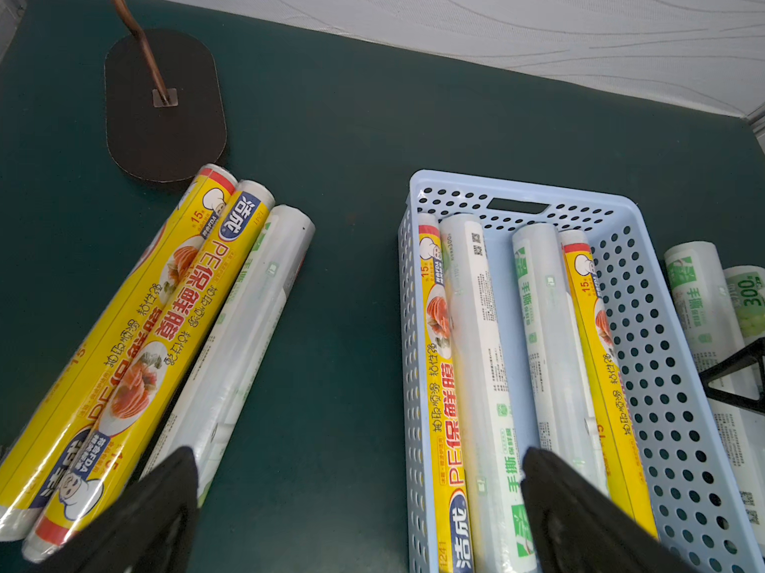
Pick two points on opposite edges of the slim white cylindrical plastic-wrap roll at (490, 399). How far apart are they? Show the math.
Physical size ≈ 4.4 cm
Endpoints: (458, 403), (509, 397)
Size in the image = √((509 - 458)² + (403 - 397)²) = 51 px
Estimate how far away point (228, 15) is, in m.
0.478
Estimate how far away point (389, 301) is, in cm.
36.0
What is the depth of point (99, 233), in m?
0.333
